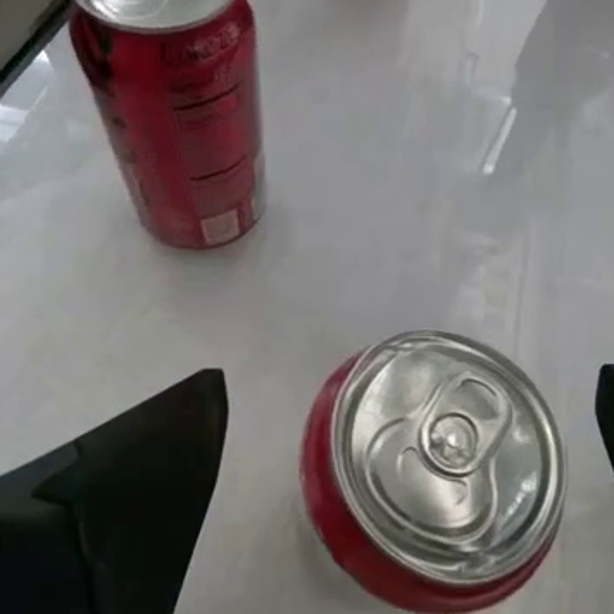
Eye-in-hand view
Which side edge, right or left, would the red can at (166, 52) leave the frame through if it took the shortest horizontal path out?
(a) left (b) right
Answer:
(a)
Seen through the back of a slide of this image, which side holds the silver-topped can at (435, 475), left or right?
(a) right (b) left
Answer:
(b)
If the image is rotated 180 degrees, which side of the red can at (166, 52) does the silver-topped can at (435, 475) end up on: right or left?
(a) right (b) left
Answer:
(b)
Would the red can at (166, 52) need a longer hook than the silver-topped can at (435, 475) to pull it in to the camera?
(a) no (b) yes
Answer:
(b)
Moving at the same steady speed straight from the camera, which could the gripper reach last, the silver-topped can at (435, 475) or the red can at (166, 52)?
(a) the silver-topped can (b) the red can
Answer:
(b)
